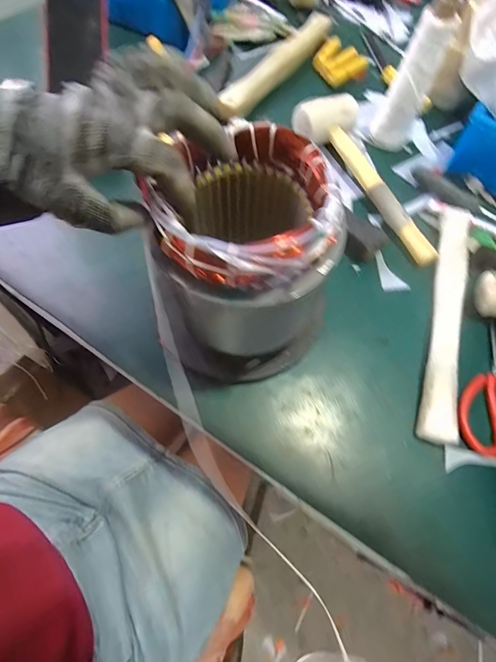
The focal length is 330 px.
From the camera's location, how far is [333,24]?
640mm

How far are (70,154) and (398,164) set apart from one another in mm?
492

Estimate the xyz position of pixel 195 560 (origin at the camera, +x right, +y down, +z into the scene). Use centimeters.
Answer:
(-6.5, 28.2, 41.0)

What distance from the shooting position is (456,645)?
2.616 ft

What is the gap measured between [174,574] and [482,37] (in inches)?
31.24

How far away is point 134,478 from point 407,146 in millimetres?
647

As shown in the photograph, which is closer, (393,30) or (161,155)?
(161,155)

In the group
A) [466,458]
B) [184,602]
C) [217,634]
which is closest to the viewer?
[466,458]

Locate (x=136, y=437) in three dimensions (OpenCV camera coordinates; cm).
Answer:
(-16.7, 16.0, 50.0)

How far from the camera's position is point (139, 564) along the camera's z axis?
15.41 inches

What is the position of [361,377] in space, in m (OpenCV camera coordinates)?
(0.126, 0.052, 0.370)

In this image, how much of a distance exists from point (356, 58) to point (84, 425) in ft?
2.56

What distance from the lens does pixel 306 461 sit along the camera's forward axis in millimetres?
357

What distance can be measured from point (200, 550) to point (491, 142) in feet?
2.17

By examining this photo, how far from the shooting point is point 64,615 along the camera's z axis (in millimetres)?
291

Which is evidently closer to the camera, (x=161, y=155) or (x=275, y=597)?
(x=161, y=155)

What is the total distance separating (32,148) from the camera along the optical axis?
7.29 inches

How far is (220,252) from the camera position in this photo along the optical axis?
209 mm

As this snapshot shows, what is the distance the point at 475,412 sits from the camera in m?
0.35

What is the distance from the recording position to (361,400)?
0.36 m

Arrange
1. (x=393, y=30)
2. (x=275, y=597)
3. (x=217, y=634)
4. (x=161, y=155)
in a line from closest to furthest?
(x=161, y=155)
(x=217, y=634)
(x=393, y=30)
(x=275, y=597)

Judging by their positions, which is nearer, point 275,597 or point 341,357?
point 341,357

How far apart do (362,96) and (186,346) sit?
54.3cm
